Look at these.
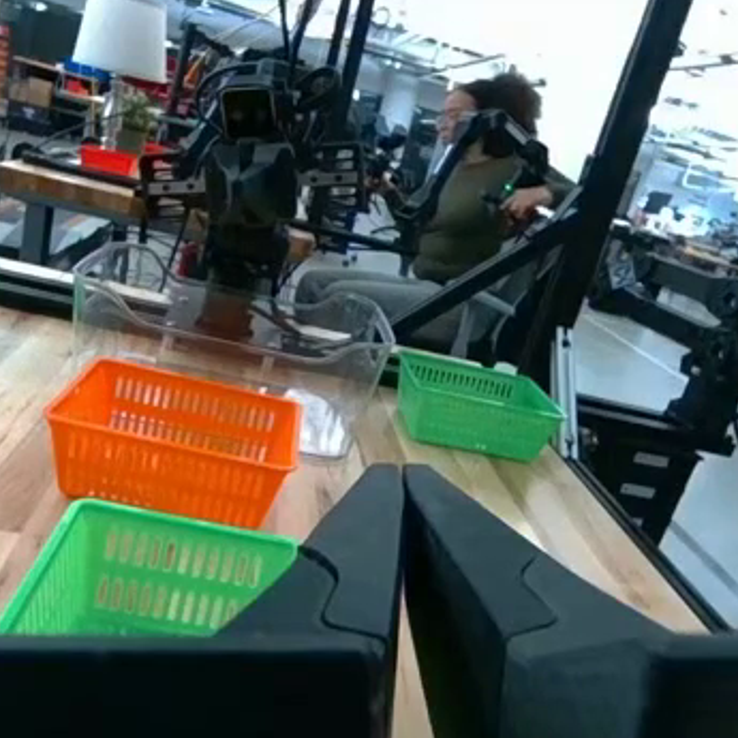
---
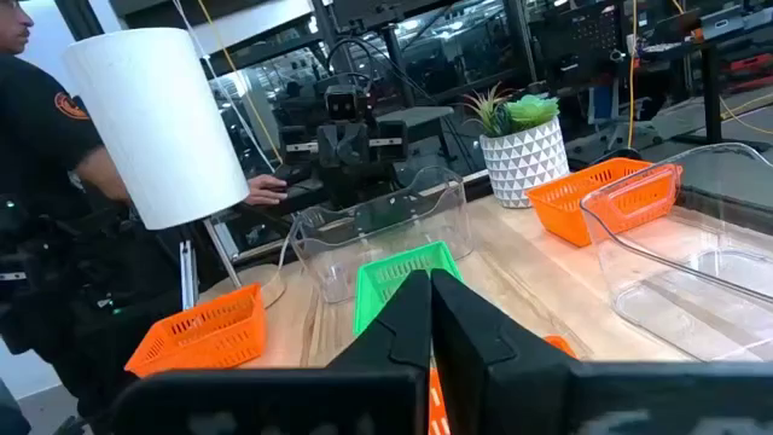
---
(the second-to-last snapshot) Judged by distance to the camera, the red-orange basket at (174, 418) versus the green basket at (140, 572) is farther.
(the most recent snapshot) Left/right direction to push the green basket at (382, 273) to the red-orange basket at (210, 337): left.
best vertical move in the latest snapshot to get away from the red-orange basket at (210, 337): up
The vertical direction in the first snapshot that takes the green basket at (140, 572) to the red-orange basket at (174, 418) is up.
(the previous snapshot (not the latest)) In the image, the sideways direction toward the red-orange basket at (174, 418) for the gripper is left.
